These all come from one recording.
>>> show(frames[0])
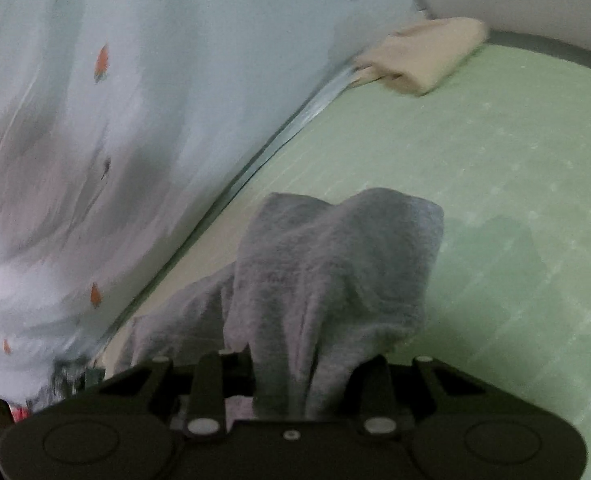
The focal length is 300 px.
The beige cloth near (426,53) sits 34.2 centimetres from the camera.
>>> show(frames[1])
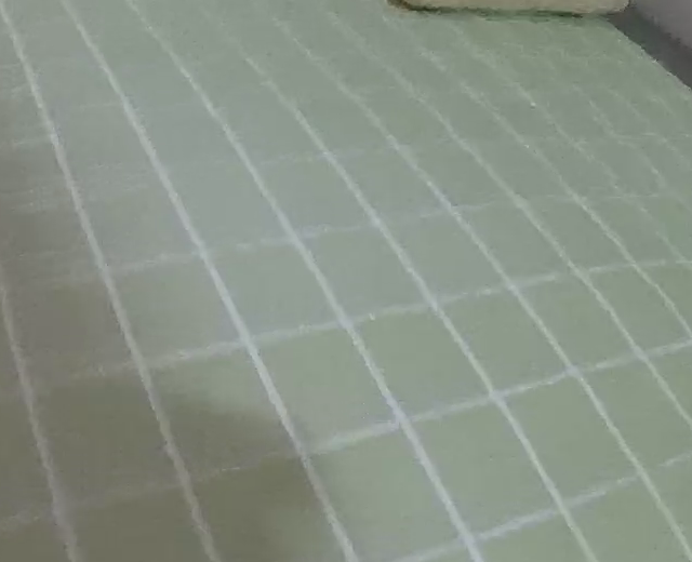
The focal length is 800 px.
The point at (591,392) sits 28.6 centimetres from the camera.
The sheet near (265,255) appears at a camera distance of 30.4 centimetres.
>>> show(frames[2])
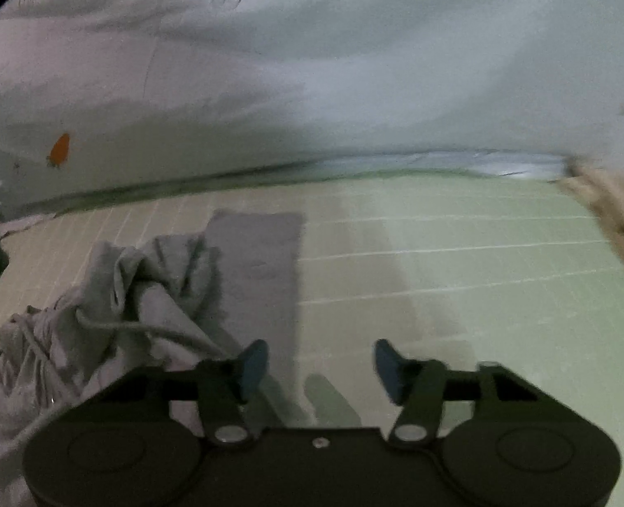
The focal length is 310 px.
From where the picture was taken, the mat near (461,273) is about 25.6 centimetres away.
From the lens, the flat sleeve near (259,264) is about 27.7 centimetres away.
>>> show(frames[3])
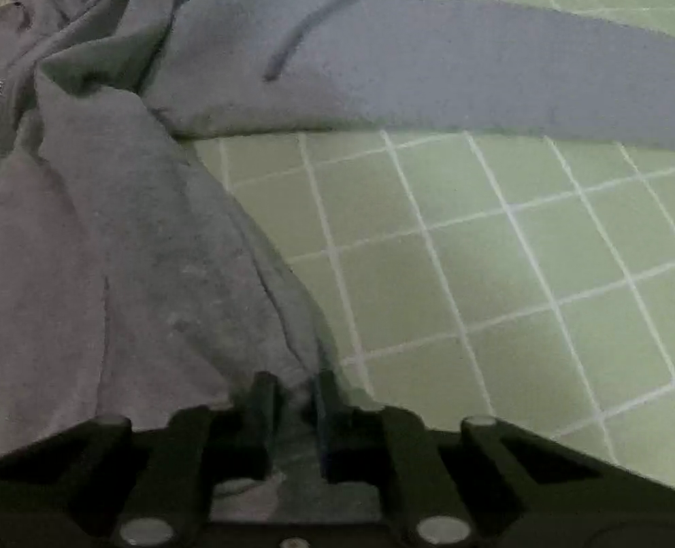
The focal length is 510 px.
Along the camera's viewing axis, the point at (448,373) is 17.8 centimetres out.
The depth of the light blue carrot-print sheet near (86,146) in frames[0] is 45.4 centimetres.
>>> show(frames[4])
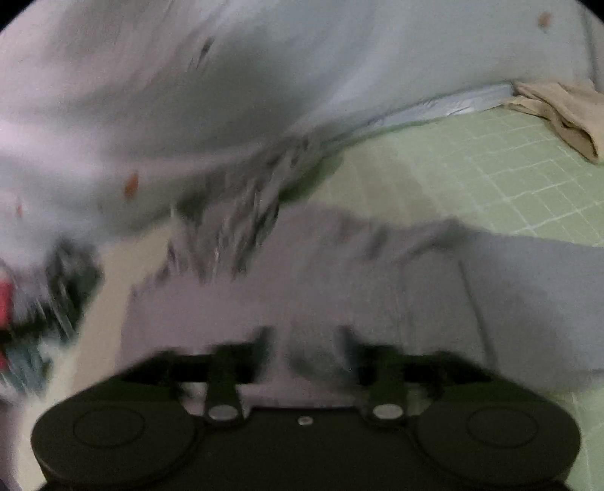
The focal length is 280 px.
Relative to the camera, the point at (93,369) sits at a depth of 32.5 centimetres.
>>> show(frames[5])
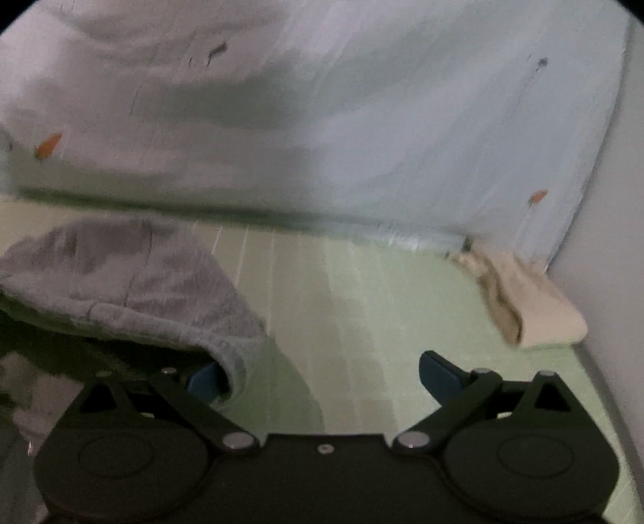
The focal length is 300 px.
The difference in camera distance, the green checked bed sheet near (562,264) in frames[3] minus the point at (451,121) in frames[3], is -4.7 centimetres.
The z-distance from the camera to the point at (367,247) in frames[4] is 26.7 centimetres.
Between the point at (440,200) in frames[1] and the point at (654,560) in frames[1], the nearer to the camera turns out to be the point at (654,560) in frames[1].
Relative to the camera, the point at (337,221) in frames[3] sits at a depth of 21.7 centimetres.
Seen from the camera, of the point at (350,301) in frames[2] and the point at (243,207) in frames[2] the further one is the point at (243,207) in frames[2].
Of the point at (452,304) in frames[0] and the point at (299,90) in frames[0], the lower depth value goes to the point at (452,304) in frames[0].
